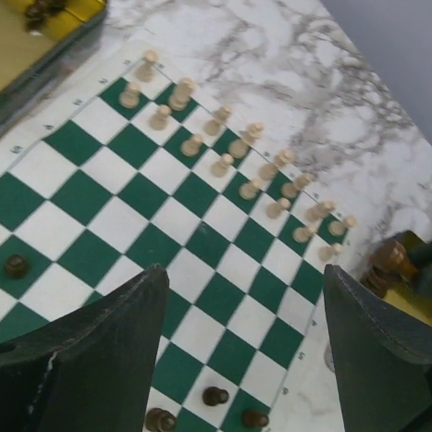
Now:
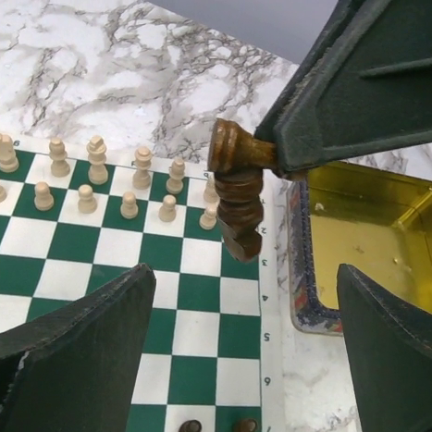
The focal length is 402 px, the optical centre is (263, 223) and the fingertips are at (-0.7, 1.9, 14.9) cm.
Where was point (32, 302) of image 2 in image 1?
[148, 226]
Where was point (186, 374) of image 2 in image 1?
[229, 349]
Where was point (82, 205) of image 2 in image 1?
[216, 168]
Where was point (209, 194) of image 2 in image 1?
[312, 214]
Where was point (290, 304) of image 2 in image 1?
[329, 340]
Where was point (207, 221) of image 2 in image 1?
[301, 235]
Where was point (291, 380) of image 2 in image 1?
[302, 401]
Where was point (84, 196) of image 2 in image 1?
[224, 163]
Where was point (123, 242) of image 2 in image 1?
[231, 215]
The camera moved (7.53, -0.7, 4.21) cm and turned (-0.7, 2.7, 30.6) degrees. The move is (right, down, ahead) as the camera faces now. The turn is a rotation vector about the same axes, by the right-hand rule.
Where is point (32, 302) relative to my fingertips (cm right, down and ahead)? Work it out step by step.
Match in image 1: (148, 226)
Lens distortion: small
Corrected for the turn = (148, 226) rotated by (0.7, -2.7, -30.6) degrees = (145, 285)
Shift in x = 145 - 32 = 113 px
Pixels from centre = 145 - 263 = -118 px
Depth = (focal length · move right - pixels from centre · move ahead) / shift = (402 · 7.53 - (-118) · 4.21) / 113 = (3027.06 - (-496.78)) / 113 = 3523.84 / 113 = 31.2 cm
Right of the camera ≈ -18.1 cm
Down from the camera ≈ 6.2 cm
Offset = (right, down, depth) - fingertips = (-18.1, 6.2, 31.2) - (-0.7, 1.9, 14.9) = (-17.4, 4.3, 16.3) cm
Between the fingers? no
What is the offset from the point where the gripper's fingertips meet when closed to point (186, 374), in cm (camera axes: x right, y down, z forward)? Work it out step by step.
Match in image 1: (229, 349)
Lens distortion: small
Corrected for the turn = (229, 349) rotated by (0.7, -2.7, -30.6) degrees = (278, 349)
Shift in x = 278 - 186 = 92 px
Pixels from centre = 278 - 263 = 15 px
Depth = (focal length · move right - pixels from centre · move ahead) / shift = (402 · 7.53 - 15 · 4.21) / 92 = (3027.06 - 63.15) / 92 = 2963.91 / 92 = 32.2 cm
Right of the camera = (x - centre x) · depth / focal length = (186 - 263) · 32.2 / 402 = -6.2 cm
Down from the camera = (y - centre y) · depth / focal length = (374 - 223) · 32.2 / 402 = 12.1 cm
Offset = (right, down, depth) - fingertips = (-6.2, 12.1, 32.2) - (-0.7, 1.9, 14.9) = (-5.5, 10.2, 17.3) cm
Between the fingers? no
